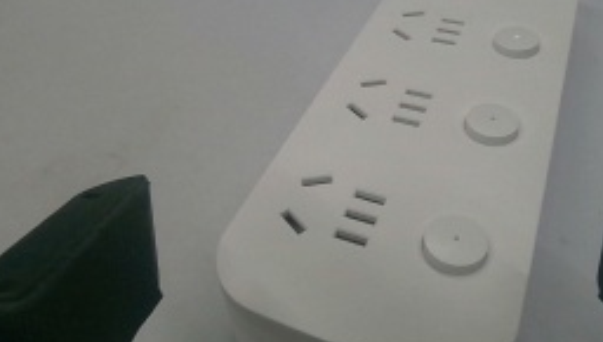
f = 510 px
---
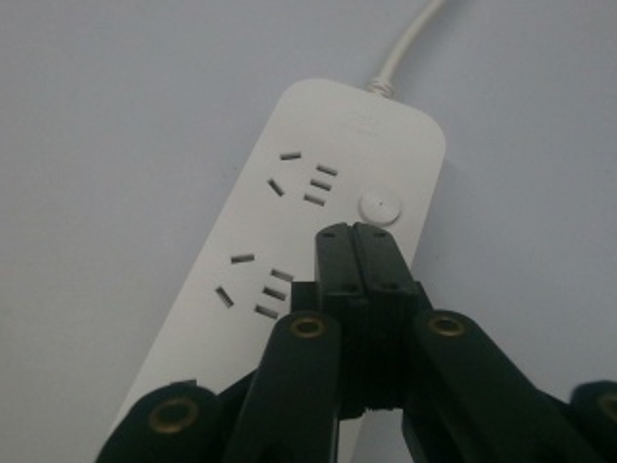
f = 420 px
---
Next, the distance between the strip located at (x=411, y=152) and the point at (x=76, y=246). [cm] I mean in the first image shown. The segment joining the strip located at (x=411, y=152) and the point at (x=76, y=246) has a length of 8.7 cm.
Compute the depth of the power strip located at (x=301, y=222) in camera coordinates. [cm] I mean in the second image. The power strip located at (x=301, y=222) appears at a camera distance of 14.3 cm.
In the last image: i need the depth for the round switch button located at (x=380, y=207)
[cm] The camera is separated from the round switch button located at (x=380, y=207) by 14.5 cm.
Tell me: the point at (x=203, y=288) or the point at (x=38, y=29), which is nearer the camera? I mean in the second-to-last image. Checking the point at (x=203, y=288) against the point at (x=38, y=29), the one with less depth is the point at (x=203, y=288).
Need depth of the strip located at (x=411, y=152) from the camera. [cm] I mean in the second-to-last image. The range from the camera to the strip located at (x=411, y=152) is 13.2 cm.
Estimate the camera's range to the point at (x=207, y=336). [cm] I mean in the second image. The point at (x=207, y=336) is at a depth of 12.8 cm.
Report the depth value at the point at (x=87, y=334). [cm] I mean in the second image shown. Looking through the camera, the point at (x=87, y=334) is about 15.6 cm away.
